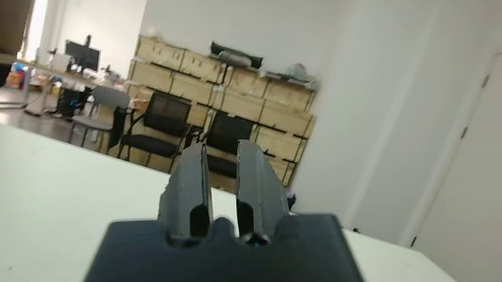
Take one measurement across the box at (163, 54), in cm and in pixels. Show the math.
Physical size ~ 52.8 cm
Edge pixels: (138, 47), (180, 60)
Apparent size = sqrt((180 - 138)**2 + (60 - 47)**2) = 44 px
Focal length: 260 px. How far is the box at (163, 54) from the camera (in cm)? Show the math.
Distance from the camera = focal length * physical size / apparent size = 260 * 52.8 / 44 = 312.0 cm
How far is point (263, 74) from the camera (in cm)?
279.4
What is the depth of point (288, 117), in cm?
273.2
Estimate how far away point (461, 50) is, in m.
2.184
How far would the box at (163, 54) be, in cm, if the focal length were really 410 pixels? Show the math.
Distance from the camera = focal length * physical size / apparent size = 410 * 52.8 / 44 = 492.0 cm
